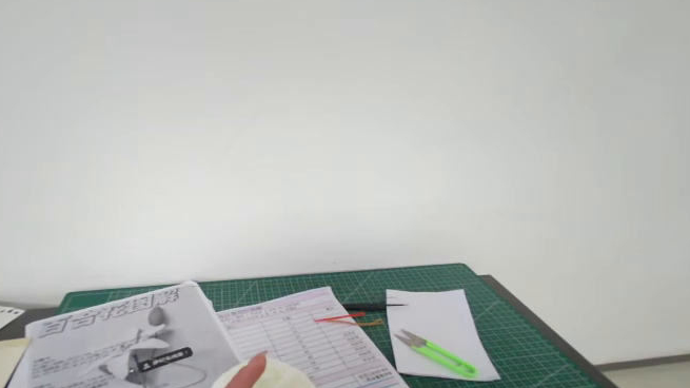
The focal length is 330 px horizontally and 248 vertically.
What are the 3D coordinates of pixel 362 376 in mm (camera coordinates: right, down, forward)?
(22, 252, 310)

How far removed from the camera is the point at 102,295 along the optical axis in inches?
14.67

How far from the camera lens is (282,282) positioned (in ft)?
1.499

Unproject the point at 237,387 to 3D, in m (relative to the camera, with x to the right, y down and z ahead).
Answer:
(-0.057, 0.139, 0.150)

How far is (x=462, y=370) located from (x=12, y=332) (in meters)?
0.518

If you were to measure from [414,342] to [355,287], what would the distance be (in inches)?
5.09

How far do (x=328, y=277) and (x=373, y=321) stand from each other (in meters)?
0.119

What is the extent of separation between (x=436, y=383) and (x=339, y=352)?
10.7 centimetres

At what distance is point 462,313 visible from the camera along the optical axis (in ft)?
1.353

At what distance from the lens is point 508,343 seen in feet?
1.282

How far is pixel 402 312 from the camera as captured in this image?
409mm

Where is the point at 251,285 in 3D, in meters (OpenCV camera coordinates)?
(-0.132, 0.171, 0.440)

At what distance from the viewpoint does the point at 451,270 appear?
1.768ft

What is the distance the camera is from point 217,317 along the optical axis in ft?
1.197

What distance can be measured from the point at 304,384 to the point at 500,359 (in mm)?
236

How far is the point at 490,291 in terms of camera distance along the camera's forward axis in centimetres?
48.7

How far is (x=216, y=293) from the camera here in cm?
40.9

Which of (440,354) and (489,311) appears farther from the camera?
(489,311)

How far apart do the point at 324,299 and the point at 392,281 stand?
0.119m
